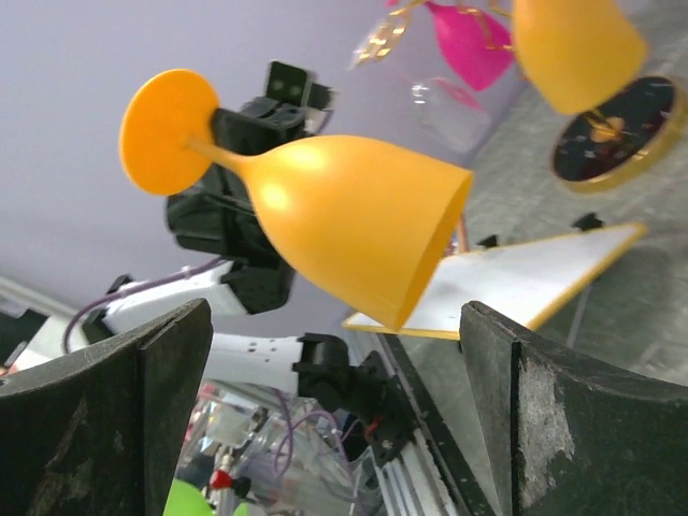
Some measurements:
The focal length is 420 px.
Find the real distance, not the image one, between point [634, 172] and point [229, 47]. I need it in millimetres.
Around 615 millimetres.
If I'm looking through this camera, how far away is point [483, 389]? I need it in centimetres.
Around 12.4 centimetres.
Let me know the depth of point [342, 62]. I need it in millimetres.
Around 730 millimetres.
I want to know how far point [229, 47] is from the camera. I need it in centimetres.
Around 69.1 centimetres.
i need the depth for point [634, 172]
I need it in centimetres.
Around 45.7 centimetres.
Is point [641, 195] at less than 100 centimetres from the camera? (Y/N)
Y.
